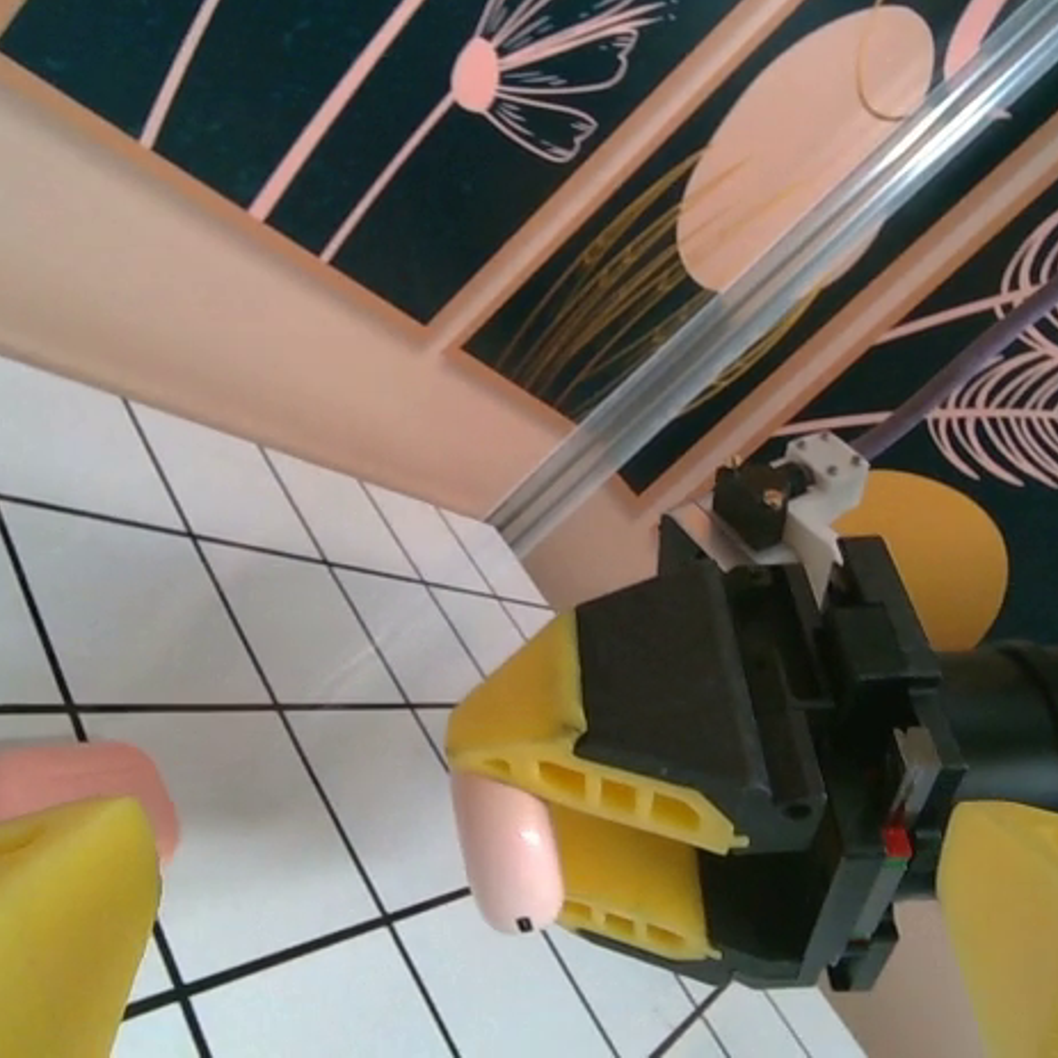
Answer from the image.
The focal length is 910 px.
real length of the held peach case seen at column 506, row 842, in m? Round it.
0.03 m
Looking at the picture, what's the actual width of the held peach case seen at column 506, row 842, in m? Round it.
0.02 m
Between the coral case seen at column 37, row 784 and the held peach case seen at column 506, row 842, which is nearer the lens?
the held peach case
